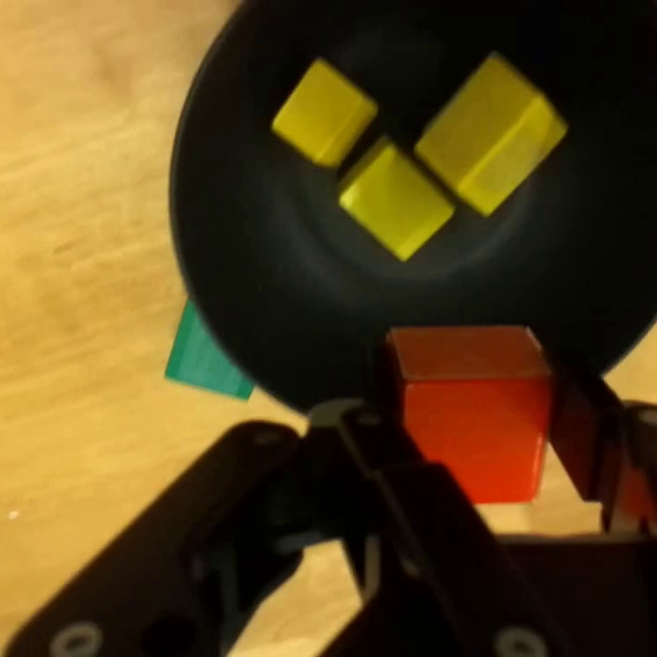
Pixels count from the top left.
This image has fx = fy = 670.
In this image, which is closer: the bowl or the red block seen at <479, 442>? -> red block
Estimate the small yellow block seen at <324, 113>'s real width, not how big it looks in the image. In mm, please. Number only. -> 28
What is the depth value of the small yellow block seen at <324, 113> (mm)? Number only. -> 229
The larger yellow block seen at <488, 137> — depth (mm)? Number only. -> 227
